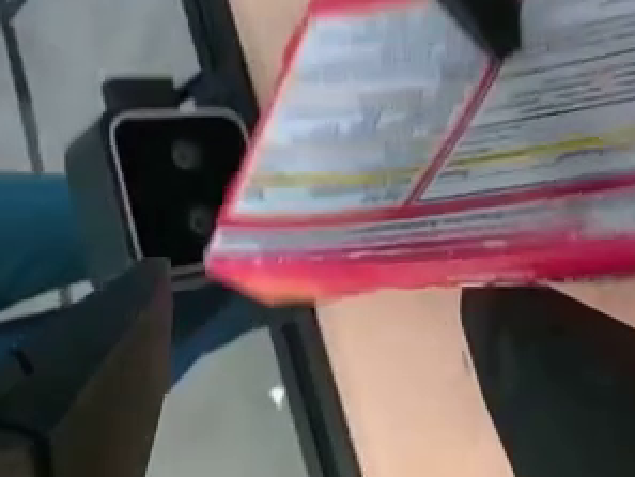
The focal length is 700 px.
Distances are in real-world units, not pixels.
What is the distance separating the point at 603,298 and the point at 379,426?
0.071 meters

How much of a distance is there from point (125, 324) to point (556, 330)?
50mm

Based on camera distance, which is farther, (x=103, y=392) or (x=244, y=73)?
(x=244, y=73)

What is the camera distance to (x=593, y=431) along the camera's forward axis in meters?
0.077

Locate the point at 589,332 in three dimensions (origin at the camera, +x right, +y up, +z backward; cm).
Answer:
(3.0, -1.0, -8.1)

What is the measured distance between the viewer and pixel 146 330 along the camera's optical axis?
0.282ft

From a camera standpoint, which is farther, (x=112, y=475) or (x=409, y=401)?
(x=409, y=401)

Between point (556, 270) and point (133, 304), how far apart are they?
5.4 cm

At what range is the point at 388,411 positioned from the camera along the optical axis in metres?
0.185

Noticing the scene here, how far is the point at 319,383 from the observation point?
0.650ft

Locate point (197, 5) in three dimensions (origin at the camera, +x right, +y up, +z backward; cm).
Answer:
(-3.7, 7.1, -20.5)

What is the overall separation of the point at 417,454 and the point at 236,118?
0.104 meters

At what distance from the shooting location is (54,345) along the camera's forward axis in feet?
0.243

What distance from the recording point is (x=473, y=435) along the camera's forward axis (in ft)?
0.557

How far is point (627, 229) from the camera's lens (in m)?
0.087

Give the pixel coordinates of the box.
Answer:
(595,95)

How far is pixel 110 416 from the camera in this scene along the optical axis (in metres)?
0.074
